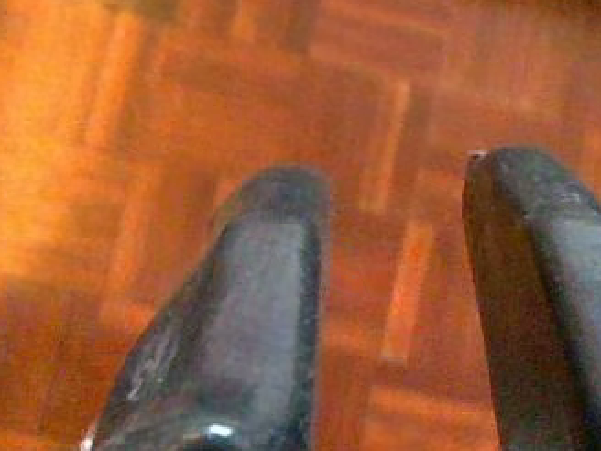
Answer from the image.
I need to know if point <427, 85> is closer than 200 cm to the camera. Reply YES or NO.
YES

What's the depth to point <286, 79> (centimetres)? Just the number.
71.8

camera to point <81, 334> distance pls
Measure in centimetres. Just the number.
69.4

